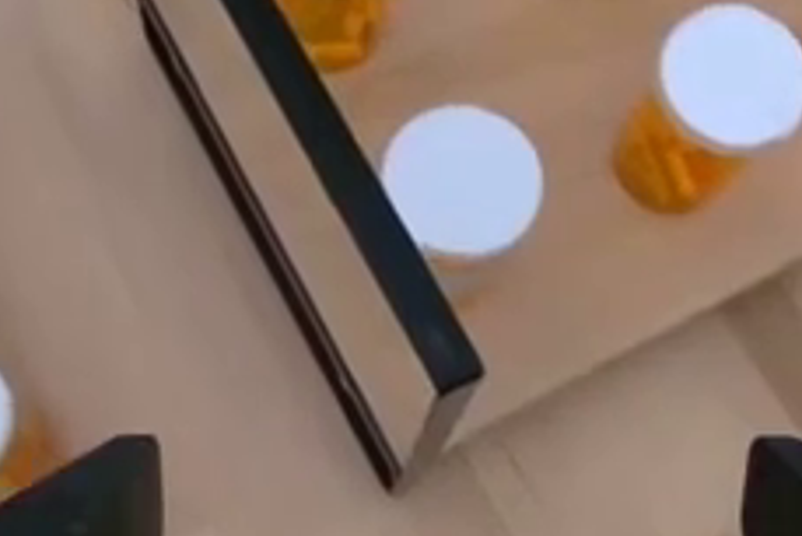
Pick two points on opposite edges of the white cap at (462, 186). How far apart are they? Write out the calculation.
Physical size: about 4.4 cm
Edge pixels: (462, 106), (462, 257)
Apparent size = 257 - 106 = 151 px
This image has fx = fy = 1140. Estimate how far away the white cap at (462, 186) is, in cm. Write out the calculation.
Distance = focal length * physical size / apparent size = 1140 * 4.4 / 151 = 33.2 cm
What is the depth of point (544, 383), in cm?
37.2
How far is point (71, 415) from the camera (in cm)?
40.8
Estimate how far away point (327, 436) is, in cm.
40.9
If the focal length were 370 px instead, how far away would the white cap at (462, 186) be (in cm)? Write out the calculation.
Distance = focal length * physical size / apparent size = 370 * 4.4 / 151 = 10.8 cm
